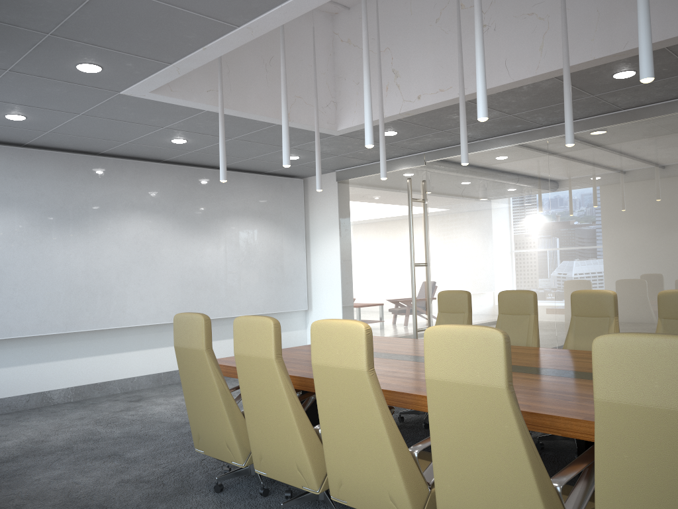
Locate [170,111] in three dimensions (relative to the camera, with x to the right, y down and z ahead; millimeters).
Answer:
(-1854, -1577, 6459)

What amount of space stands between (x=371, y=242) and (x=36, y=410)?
18.4 feet

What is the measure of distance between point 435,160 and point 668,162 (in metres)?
3.30

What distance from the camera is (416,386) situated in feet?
12.7

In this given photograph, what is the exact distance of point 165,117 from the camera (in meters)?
6.72

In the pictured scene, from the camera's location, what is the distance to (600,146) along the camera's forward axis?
735 centimetres

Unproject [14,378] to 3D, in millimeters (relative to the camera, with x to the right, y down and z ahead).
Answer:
(-4247, 1627, 7694)

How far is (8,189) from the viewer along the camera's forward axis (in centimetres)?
756

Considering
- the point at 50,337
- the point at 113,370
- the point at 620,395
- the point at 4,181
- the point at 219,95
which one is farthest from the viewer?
the point at 113,370

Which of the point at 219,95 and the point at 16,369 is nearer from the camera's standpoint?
the point at 219,95

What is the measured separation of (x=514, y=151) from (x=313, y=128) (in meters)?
2.88

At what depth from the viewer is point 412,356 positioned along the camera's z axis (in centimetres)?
523

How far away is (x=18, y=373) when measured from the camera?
7.73 m

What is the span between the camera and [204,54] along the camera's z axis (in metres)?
4.82

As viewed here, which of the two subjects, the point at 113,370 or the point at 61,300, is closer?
the point at 61,300

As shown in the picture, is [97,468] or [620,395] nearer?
[620,395]

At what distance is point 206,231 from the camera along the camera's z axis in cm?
960

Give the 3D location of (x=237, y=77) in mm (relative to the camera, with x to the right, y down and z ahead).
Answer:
(-1128, -1959, 6517)

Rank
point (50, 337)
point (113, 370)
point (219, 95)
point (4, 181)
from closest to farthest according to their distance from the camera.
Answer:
1. point (219, 95)
2. point (4, 181)
3. point (50, 337)
4. point (113, 370)

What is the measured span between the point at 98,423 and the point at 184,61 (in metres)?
4.34

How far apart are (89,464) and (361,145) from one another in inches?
214

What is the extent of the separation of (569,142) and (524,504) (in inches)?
123

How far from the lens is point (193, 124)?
7088 mm
